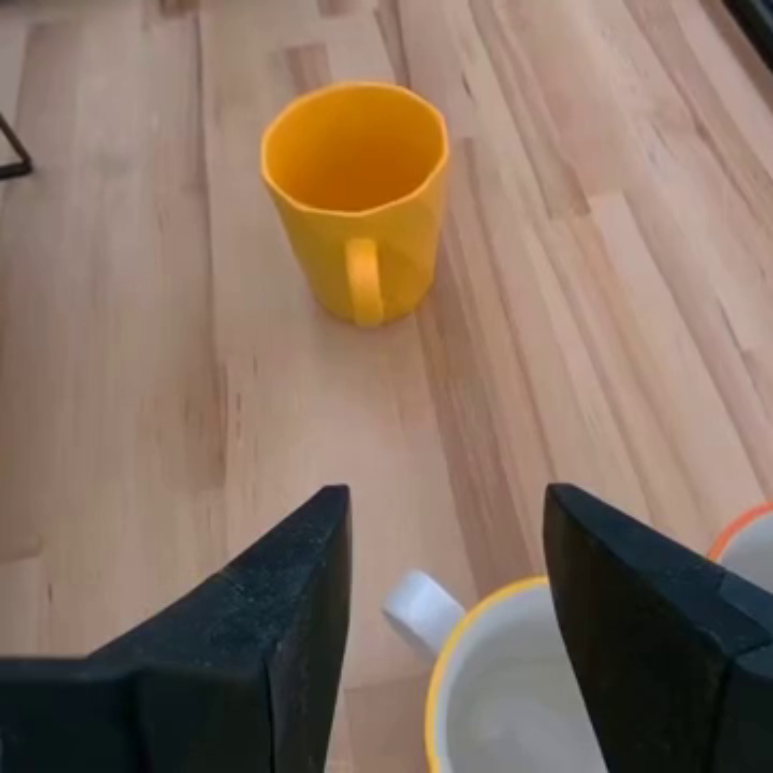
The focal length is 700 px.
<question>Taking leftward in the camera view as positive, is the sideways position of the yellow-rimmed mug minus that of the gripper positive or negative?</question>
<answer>negative</answer>
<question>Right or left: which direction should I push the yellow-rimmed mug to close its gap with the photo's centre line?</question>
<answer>left</answer>
